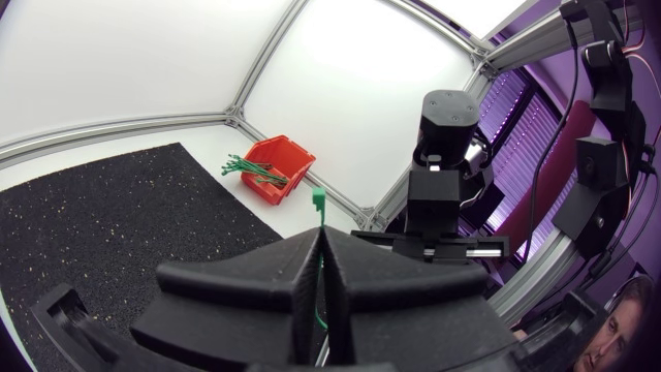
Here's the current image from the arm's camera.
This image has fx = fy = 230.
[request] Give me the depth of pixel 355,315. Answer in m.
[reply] 0.037 m from the camera.
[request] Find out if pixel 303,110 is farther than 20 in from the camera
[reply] yep
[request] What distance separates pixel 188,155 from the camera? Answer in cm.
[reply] Looks like 56.9 cm.
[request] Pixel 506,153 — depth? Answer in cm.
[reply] 199.5 cm or so.
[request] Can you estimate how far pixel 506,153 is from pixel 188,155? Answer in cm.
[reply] Close to 281.1 cm.
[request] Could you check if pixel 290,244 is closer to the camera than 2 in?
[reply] nope
